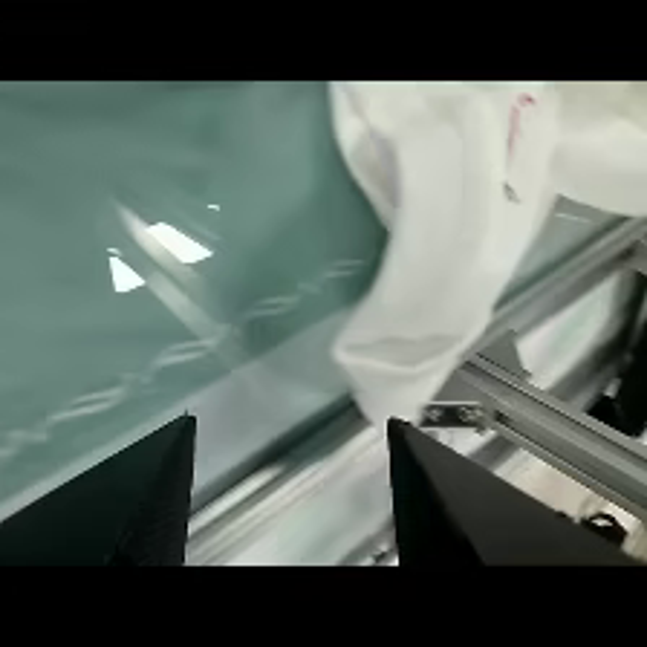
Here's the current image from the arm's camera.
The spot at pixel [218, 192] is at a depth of 215 mm.
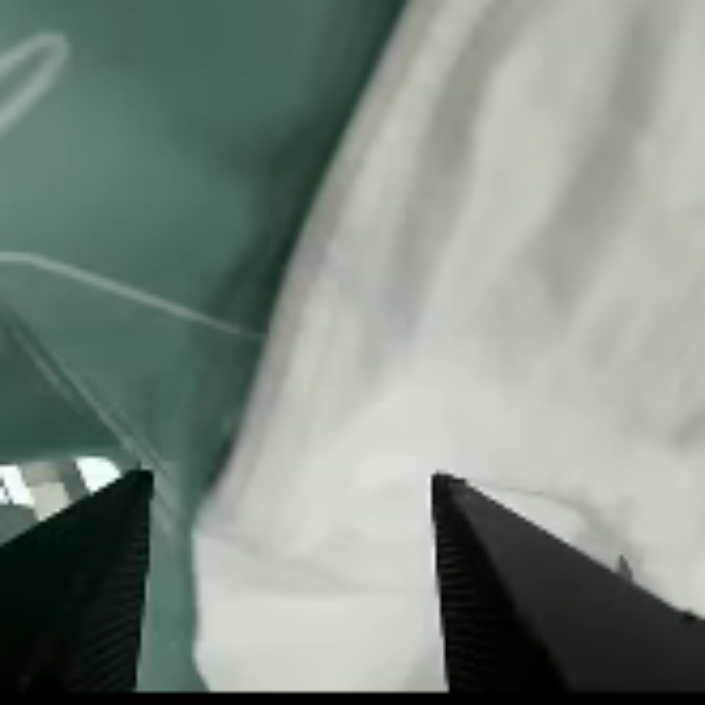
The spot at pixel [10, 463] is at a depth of 161 mm.
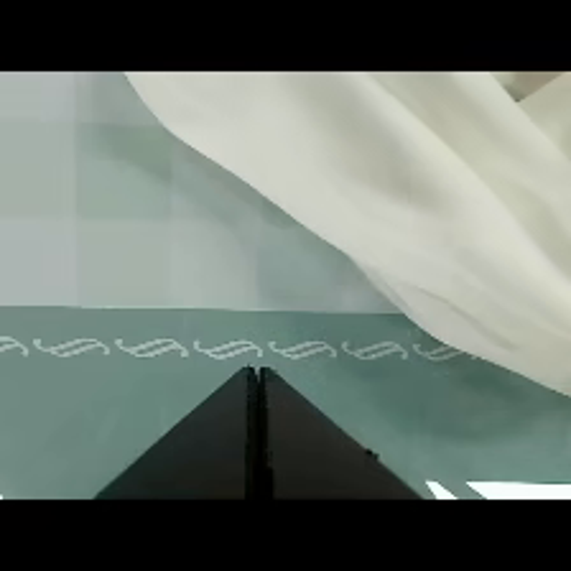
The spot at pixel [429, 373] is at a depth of 304 mm.
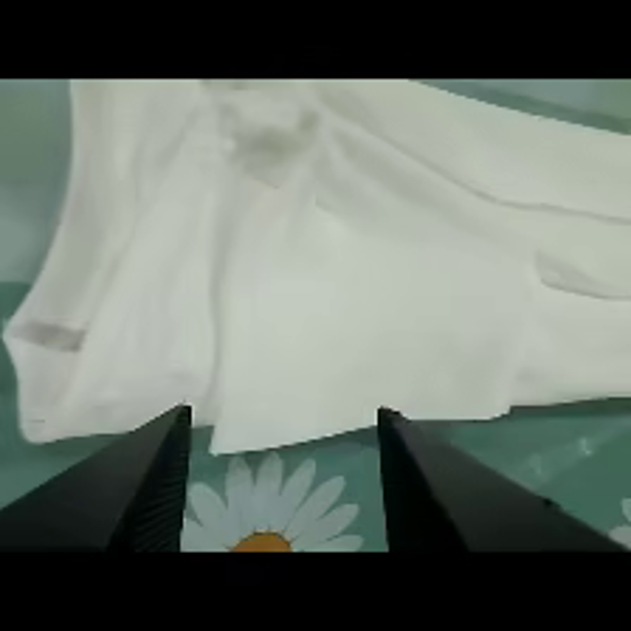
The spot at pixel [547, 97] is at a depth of 376 mm.
